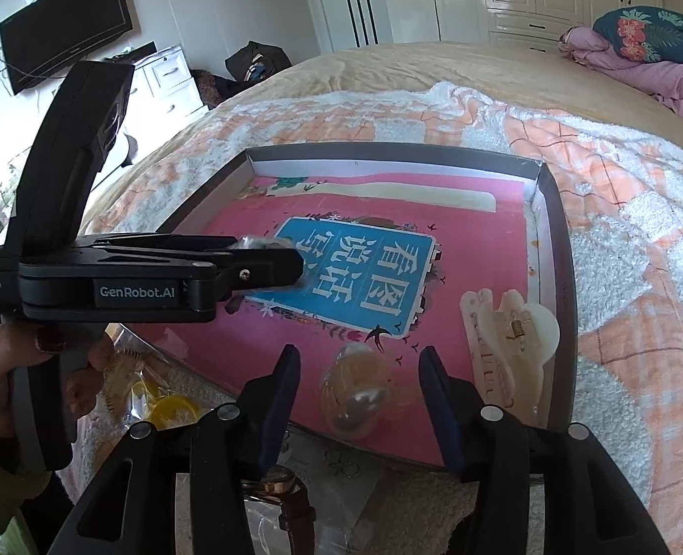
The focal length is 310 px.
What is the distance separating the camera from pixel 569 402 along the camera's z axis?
0.086 metres

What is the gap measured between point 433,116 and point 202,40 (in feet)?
6.930

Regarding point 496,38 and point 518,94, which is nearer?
point 518,94

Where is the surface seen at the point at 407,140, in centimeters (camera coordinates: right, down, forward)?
(7.6, -16.3, 33.2)

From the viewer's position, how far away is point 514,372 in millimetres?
105

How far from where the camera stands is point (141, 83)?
40.06 inches

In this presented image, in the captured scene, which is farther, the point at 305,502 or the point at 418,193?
the point at 418,193

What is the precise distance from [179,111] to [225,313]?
1598mm

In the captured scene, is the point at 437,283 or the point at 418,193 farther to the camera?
the point at 418,193

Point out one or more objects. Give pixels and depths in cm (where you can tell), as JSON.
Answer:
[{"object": "pearl", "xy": [355, 397]}, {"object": "brown-strapped watch", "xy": [287, 494], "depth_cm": 8.7}]

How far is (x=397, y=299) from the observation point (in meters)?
0.182

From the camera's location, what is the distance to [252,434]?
70mm

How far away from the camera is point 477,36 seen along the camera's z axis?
1.659 m

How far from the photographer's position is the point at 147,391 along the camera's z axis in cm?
15.7

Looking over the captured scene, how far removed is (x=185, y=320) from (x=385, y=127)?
14.41 inches

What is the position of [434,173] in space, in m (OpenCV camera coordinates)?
(0.080, -0.091, 0.248)

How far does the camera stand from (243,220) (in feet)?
0.902

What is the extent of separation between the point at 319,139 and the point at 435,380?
37.0 cm
